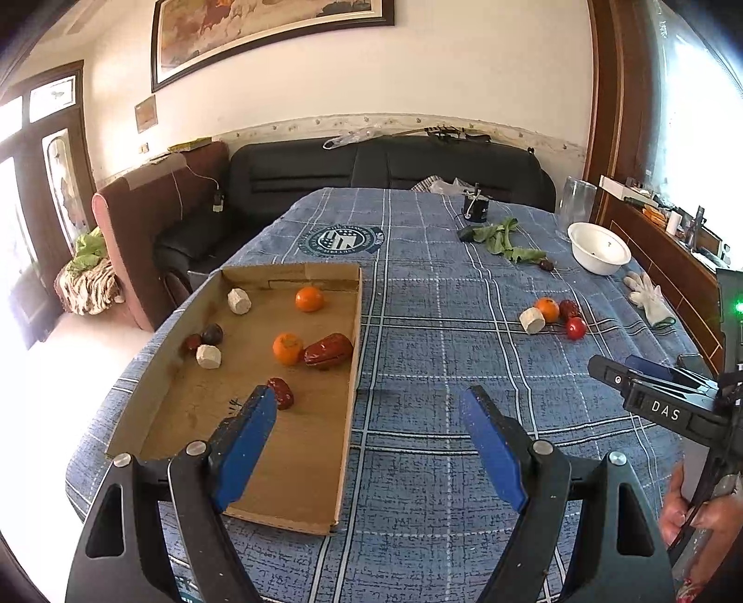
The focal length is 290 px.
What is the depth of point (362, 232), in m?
0.532
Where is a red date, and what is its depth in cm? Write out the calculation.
Location: (284, 398)
Edges: (274, 377), (288, 408)
Span in the image = √((288 − 274)² + (408 − 377)²) = 34 px
True span ≈ 2.9 cm
Depth = focal length × true span / span in the image = 290 × 2.9 / 34 = 24.7 cm
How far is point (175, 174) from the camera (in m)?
1.178
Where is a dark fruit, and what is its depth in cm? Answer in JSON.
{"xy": [212, 336], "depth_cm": 28.6}
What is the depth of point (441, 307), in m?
0.357
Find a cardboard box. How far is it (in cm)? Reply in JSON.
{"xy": [179, 400], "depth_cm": 23.1}
